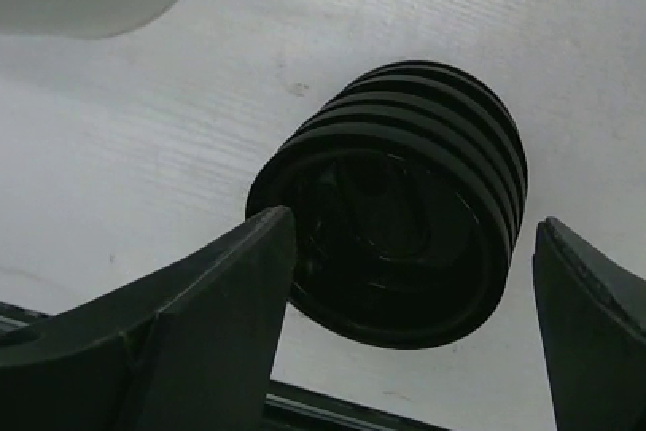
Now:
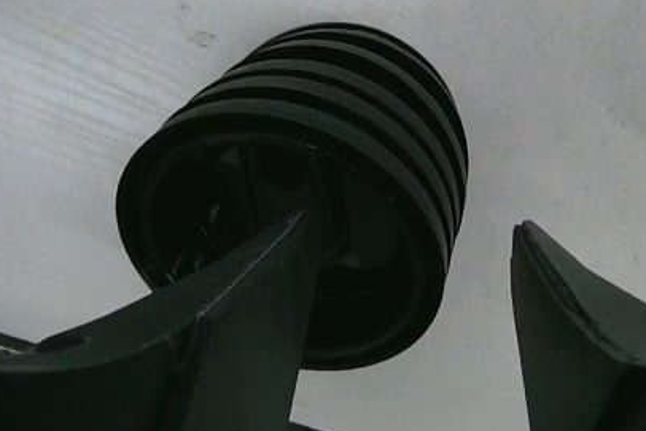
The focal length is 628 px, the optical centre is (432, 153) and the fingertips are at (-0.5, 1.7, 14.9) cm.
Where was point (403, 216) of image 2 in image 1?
[471, 211]
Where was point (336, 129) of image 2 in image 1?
[406, 139]
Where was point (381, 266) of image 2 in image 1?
[455, 259]
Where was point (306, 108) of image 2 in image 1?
[380, 126]
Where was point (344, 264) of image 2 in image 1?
[425, 255]
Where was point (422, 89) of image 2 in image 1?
[476, 105]
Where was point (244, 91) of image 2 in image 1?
[332, 119]
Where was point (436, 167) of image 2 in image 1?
[493, 167]
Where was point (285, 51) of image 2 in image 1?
[363, 87]
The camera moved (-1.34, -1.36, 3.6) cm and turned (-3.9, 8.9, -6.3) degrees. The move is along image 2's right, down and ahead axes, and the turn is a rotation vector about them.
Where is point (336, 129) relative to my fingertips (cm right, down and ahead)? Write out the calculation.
Match in image 1: (406, 139)
Lens distortion: small
Corrected for the turn = (406, 139) rotated by (3.9, -8.9, 6.3) degrees = (311, 87)
Parallax in y = 87 - 129 = -42 px
Pixels from centre = 87 - 153 = -66 px
Depth = (focal length * move down - pixels from centre * move ahead) / parallax = (628 * (-1.36) - (-66) * 3.6) / (-42) = (-854.08 - (-237.6)) / (-42) = -616.48 / (-42) = 14.7 cm
Right of the camera = (x - centre x) * depth / focal length = (336 - 432) * 14.7 / 628 = -2.2 cm
Down from the camera = (y - centre y) * depth / focal length = (129 - 153) * 14.7 / 628 = -0.6 cm
Offset = (right, down, depth) - fingertips = (-2.2, -0.6, 14.7) - (-0.5, 1.7, 14.9) = (-1.7, -2.3, -0.2) cm
Between the fingers? no
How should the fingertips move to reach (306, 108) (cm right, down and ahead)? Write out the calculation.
Match in image 1: (380, 126)
Lens distortion: small
Corrected for the turn = (380, 126) rotated by (3.9, -8.9, 6.3) degrees = (285, 71)
Parallax in y = 71 - 108 = -37 px
Pixels from centre = 71 - 153 = -82 px
Depth = (focal length * move down - pixels from centre * move ahead) / parallax = (628 * (-1.36) - (-82) * 3.6) / (-37) = (-854.08 - (-295.2)) / (-37) = -558.88 / (-37) = 15.1 cm
Right of the camera = (x - centre x) * depth / focal length = (306 - 432) * 15.1 / 628 = -3.0 cm
Down from the camera = (y - centre y) * depth / focal length = (108 - 153) * 15.1 / 628 = -1.1 cm
Offset = (right, down, depth) - fingertips = (-3.0, -1.1, 15.1) - (-0.5, 1.7, 14.9) = (-2.5, -2.8, 0.2) cm
Between the fingers? no
